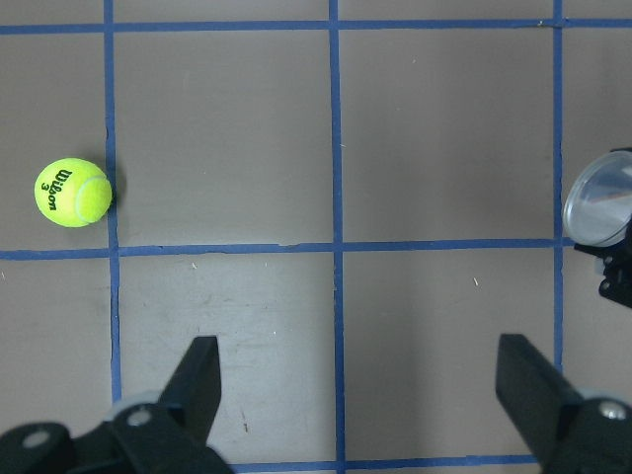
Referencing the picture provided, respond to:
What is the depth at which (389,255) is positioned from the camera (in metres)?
0.495

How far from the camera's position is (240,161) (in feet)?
1.607

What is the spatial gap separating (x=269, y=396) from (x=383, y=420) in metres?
0.126

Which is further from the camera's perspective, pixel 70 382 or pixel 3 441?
pixel 70 382

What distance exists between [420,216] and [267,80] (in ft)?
0.715

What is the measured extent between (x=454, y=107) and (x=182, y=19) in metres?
0.304

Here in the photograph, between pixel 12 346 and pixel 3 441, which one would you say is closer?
pixel 3 441

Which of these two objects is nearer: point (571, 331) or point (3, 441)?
point (3, 441)

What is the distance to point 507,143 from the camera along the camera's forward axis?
49.7 centimetres

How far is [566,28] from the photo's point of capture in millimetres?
497

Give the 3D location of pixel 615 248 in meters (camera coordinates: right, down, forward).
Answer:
(0.216, 0.010, 0.341)

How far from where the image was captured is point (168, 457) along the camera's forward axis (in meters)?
0.080

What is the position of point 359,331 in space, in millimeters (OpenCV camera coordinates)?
(38, 103, 495)

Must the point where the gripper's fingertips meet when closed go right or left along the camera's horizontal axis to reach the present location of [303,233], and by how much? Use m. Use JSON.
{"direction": "left", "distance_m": 0.033}

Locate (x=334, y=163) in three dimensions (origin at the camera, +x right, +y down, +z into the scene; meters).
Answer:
(0.011, -0.077, 0.492)

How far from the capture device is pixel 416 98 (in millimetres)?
494

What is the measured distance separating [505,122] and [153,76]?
0.377 metres

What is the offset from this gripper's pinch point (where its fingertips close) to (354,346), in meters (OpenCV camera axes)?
(0.021, 0.080, 0.336)

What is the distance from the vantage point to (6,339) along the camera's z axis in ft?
1.596

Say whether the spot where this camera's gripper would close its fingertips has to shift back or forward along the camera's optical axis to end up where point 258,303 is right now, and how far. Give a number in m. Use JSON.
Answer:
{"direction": "forward", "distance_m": 0.333}

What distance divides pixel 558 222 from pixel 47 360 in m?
0.566

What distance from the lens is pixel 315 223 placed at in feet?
1.616

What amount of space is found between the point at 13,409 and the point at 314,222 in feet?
1.236

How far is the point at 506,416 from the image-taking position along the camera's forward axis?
0.501 meters

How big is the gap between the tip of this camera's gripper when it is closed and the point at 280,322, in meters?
0.343
